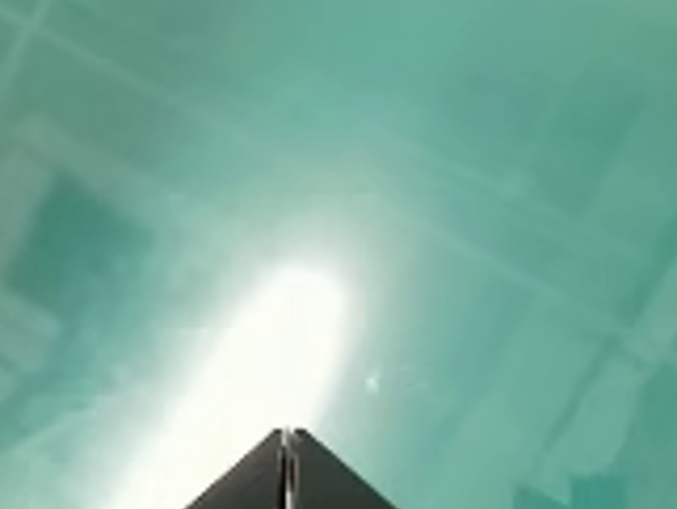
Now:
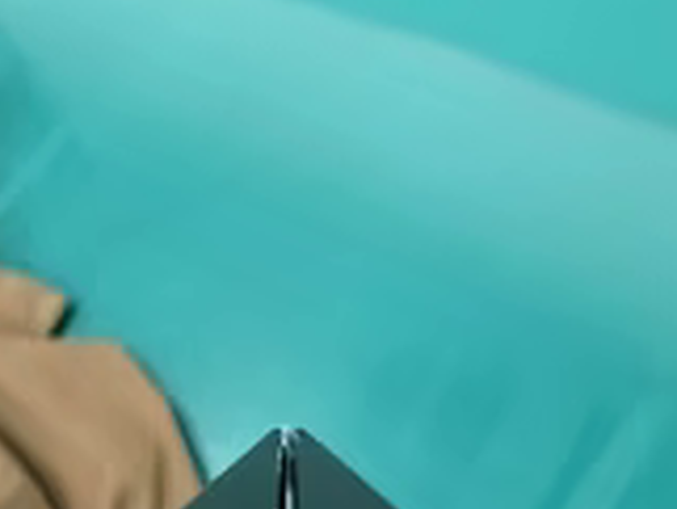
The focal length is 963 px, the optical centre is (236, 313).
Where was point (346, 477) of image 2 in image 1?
on the gripper
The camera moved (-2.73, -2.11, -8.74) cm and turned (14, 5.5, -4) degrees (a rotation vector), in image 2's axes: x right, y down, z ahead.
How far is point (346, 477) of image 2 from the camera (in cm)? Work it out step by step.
In image 1: it moves with the camera, so can't triangulate
Depth by eye ≈ 14.1 cm
